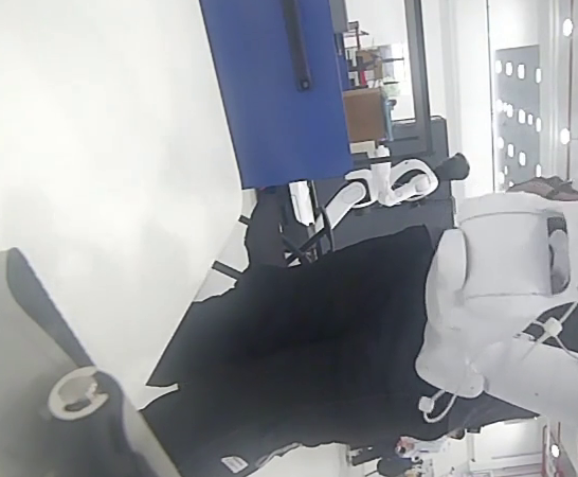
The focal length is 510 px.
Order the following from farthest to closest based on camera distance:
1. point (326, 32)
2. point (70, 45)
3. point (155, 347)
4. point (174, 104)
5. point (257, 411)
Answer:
1. point (257, 411)
2. point (326, 32)
3. point (174, 104)
4. point (155, 347)
5. point (70, 45)

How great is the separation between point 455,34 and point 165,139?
25.019ft

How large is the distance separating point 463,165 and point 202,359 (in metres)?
3.018

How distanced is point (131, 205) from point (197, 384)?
2.374ft

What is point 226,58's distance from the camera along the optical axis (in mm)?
713

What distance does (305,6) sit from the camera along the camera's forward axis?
0.702m

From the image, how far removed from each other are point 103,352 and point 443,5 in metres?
7.904

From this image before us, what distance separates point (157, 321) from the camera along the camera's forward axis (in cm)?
41.2

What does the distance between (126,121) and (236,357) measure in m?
0.708

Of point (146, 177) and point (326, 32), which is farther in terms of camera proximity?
point (326, 32)

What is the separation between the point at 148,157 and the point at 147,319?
135 mm

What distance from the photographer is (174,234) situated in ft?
1.539

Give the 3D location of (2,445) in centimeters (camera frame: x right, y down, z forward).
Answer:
(-4.3, 3.1, 8.1)

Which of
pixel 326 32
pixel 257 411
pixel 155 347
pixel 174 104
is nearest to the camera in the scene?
pixel 155 347

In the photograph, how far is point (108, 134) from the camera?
384 millimetres

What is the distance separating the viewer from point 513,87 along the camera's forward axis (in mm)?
7002

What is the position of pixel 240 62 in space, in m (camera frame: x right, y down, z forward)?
(-0.064, -0.240, 0.714)

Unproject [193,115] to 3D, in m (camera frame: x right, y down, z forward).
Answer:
(-0.100, -0.130, 0.563)

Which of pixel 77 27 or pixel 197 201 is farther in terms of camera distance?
pixel 197 201

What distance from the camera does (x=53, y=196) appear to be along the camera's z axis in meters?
0.310

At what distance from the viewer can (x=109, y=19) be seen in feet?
1.339

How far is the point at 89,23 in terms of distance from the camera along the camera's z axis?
37.8cm

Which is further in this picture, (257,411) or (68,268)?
(257,411)
